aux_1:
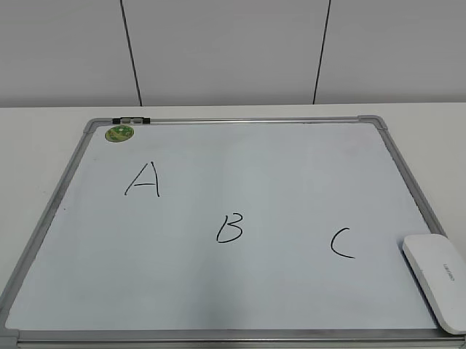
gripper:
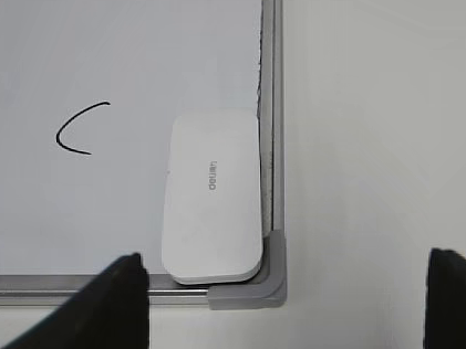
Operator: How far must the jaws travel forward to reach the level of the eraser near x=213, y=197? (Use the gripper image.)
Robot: 8.8 inches
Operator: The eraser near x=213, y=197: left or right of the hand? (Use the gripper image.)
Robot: left
